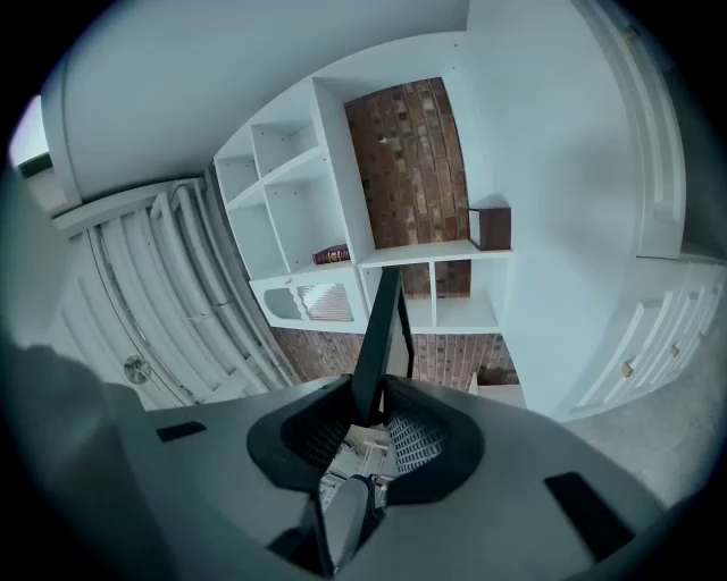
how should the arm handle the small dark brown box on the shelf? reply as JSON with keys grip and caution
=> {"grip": "close gently on two opposite sides", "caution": "avoid bumping the white panel right beside it"}
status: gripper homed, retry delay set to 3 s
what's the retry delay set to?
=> The retry delay is set to 3 s.
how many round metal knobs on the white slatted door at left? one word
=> One
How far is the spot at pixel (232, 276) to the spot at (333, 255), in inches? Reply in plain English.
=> From the spot at pixel (232, 276) to the spot at (333, 255) it is 45.9 inches.
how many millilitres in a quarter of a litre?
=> A quarter of a litre is 250 millilitres.
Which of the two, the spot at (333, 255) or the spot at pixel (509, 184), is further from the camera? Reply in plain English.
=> Of the spot at (333, 255) and the spot at pixel (509, 184), the one with the larger depth is the spot at (333, 255).
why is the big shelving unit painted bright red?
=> It isn't red, the shelving unit is white.
